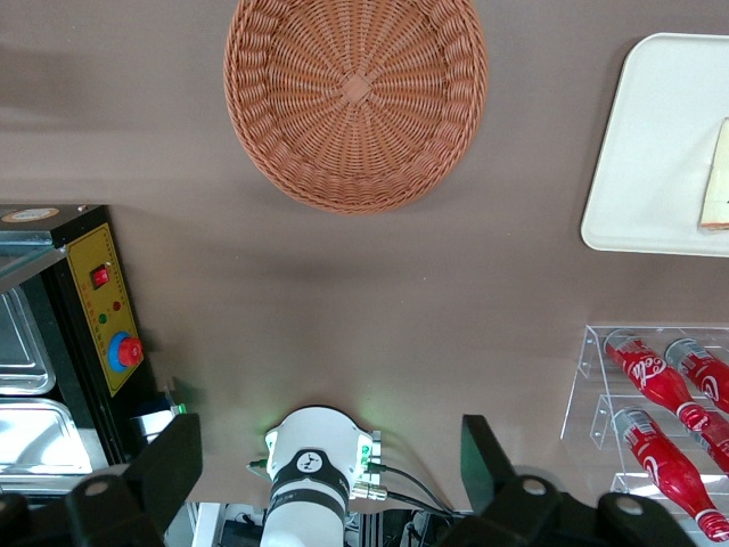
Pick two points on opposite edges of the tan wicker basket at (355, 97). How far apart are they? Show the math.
True size ≈ 28.8 cm
Opposite edges: (228, 107), (482, 107)
Size in the image = 482 - 228 = 254 px
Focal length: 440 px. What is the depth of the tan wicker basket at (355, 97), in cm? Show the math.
Distance = focal length · true size / size in the image = 440 · 28.8 / 254 = 49.9 cm
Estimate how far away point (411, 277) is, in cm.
65.2
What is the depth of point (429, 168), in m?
0.543
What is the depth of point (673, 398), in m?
0.555
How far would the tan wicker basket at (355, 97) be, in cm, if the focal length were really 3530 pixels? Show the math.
Distance = focal length · true size / size in the image = 3530 · 28.8 / 254 = 400.3 cm
